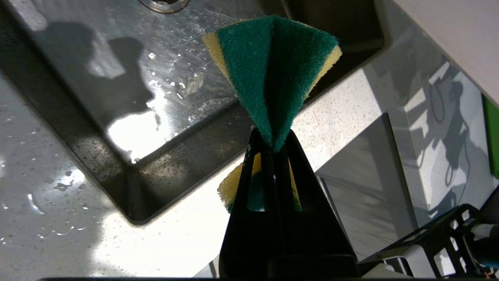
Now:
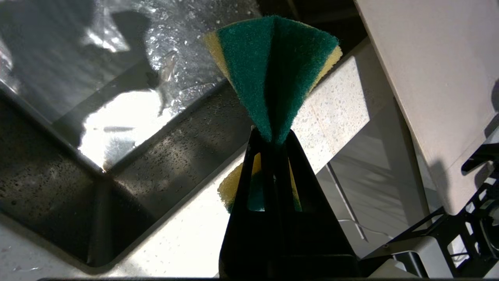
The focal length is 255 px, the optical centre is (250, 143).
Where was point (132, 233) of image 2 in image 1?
[164, 199]
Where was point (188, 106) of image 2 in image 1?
[208, 115]
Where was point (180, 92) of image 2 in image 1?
[203, 102]
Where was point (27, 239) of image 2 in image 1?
[93, 182]
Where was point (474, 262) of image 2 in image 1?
[460, 276]
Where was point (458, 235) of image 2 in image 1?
[444, 248]
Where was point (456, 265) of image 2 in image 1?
[443, 277]
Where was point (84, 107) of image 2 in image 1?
[125, 106]
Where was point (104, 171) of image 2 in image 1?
[133, 161]
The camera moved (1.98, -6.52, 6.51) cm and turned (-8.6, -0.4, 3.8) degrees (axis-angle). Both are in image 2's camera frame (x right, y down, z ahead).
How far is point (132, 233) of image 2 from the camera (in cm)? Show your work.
In image 1: (164, 199)
Lens distortion: small
Without the rotation = (164, 199) rotated by (8.6, 0.4, -3.8) degrees = (170, 165)
Shift in y = 165 − 233 = -68 px
Pixels from centre = 165 − 143 = 22 px
Depth = (focal length × move down − pixels from centre × move ahead) ÷ shift = (255 × (-6.52) − 22 × 6.51) ÷ (-68) = (-1662.6 − 143.22) ÷ (-68) = -1805.82 ÷ (-68) = 26.6 cm
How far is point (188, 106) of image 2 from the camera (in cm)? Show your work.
In image 1: (208, 115)
Lens distortion: small
Without the rotation = (208, 115) rotated by (8.6, 0.4, -3.8) degrees = (206, 78)
Shift in y = 78 − 106 = -28 px
Pixels from centre = 78 − 143 = -65 px
Depth = (focal length × move down − pixels from centre × move ahead) ÷ shift = (255 × (-6.52) − (-65) × 6.51) ÷ (-28) = (-1662.6 − (-423.15)) ÷ (-28) = -1239.45 ÷ (-28) = 44.3 cm
